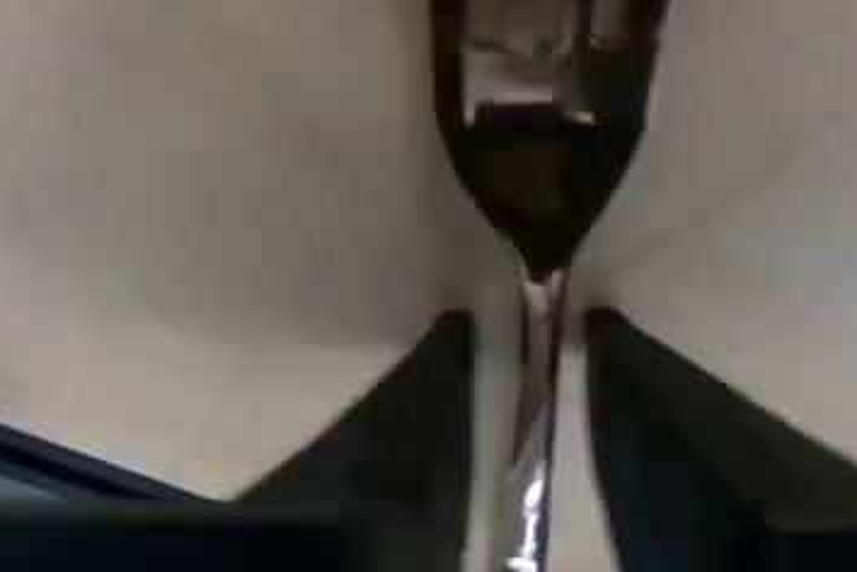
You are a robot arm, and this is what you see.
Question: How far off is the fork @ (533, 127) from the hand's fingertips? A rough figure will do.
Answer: 4 centimeters away.

